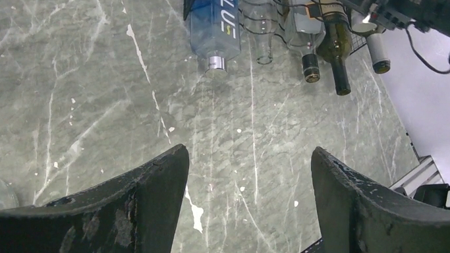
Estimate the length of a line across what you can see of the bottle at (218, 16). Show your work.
Actual span: about 7.9 cm
Edges: (188, 18), (238, 15)
Span in pixels = sqrt((238 - 188)^2 + (18 - 15)^2) = 50 px
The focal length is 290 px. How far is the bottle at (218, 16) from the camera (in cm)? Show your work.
Depth = focal length * actual span / span in pixels = 290 * 7.9 / 50 = 45.8 cm
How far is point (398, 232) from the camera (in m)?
0.056
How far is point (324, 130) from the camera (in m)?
0.586
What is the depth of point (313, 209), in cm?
50.7
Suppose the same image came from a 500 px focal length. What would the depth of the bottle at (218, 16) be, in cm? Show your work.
Depth = focal length * actual span / span in pixels = 500 * 7.9 / 50 = 79.0 cm
